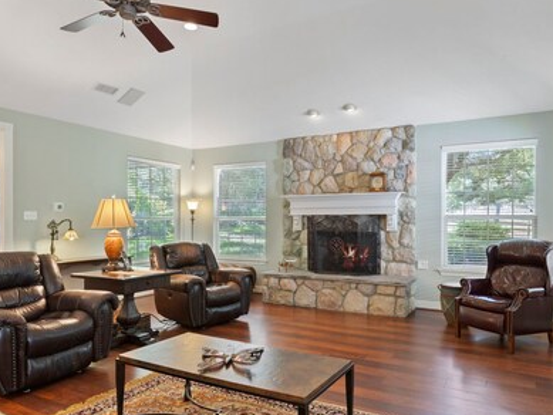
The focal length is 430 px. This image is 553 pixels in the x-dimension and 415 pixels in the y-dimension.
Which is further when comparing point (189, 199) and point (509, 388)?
point (189, 199)

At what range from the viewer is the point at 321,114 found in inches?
239

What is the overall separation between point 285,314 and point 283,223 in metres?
1.80

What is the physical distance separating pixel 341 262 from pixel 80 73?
419cm

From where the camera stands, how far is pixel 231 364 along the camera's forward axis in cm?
232

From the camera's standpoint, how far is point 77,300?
3.63 metres

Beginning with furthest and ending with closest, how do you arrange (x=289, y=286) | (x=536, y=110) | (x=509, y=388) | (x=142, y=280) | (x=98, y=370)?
(x=289, y=286), (x=536, y=110), (x=142, y=280), (x=98, y=370), (x=509, y=388)

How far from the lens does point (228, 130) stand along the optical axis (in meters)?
7.03

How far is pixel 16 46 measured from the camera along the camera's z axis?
4.43 meters

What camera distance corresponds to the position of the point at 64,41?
14.8ft

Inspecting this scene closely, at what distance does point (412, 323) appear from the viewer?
198 inches

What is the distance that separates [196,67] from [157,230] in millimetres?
3063

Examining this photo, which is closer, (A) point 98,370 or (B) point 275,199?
(A) point 98,370

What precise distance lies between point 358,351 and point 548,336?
194 cm

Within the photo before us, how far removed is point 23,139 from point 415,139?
505cm

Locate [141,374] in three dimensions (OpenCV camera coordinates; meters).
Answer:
(-1.06, 1.33, 3.39)

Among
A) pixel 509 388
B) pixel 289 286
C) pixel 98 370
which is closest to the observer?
pixel 509 388

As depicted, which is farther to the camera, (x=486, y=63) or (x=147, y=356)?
(x=486, y=63)

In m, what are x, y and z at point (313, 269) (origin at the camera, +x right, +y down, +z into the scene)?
(0.58, 0.96, 6.55)

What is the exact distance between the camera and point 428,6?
3.78 m

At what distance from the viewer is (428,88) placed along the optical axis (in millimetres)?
5095

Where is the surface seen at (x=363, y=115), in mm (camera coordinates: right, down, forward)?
(1210, -1260, 5928)

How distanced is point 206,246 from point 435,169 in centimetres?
329
